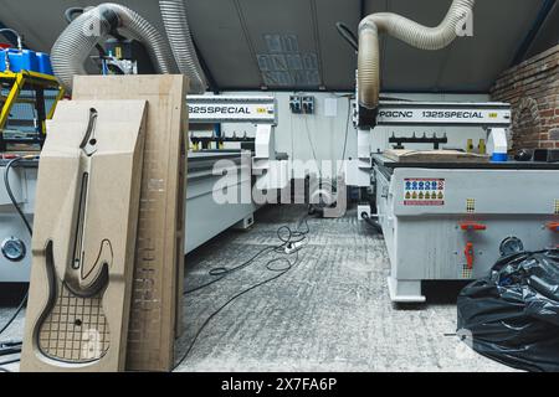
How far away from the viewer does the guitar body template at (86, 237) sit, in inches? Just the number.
66

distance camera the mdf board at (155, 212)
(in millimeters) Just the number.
1769

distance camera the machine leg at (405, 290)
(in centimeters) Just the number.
221

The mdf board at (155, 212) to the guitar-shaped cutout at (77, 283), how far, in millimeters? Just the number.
406

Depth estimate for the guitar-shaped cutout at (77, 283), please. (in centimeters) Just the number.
167

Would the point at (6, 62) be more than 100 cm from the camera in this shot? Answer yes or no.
Yes.

